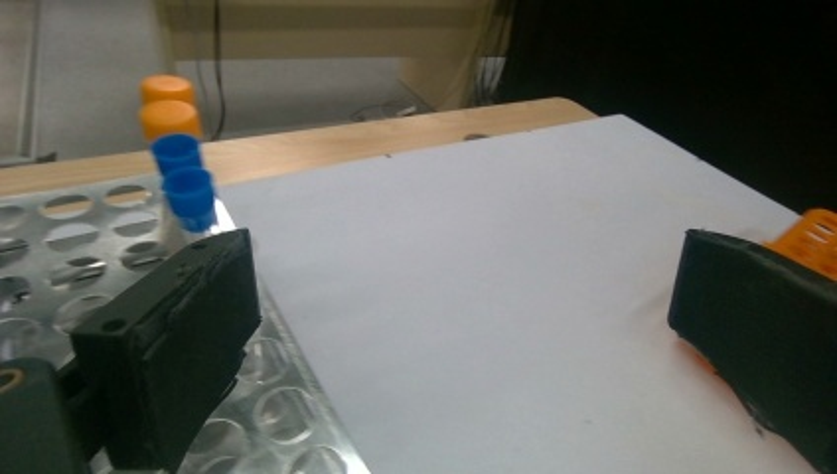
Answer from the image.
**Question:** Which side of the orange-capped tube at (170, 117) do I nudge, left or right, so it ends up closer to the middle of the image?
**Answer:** left

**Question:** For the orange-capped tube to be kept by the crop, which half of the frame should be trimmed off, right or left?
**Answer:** right

